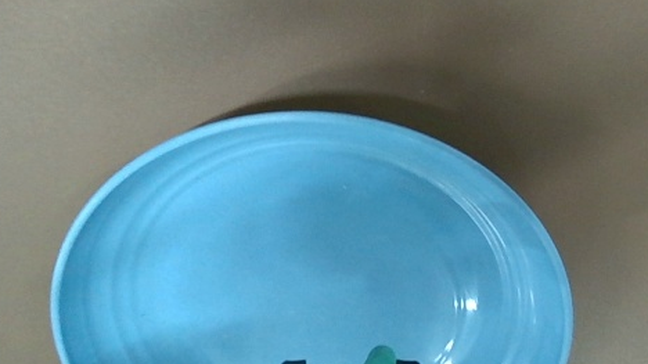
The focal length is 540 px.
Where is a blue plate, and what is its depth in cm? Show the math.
Pixel: (262, 241)
Endpoints: (53, 283), (565, 279)
Apparent span = √((565 − 53)² + (283 − 279)²) = 512 px
True span ≈ 18.0 cm
Distance = focal length × true span ÷ apparent span = 540 × 18.0 ÷ 512 = 19.0 cm
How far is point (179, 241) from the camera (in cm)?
20.3
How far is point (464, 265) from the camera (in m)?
0.211
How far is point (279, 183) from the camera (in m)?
0.195
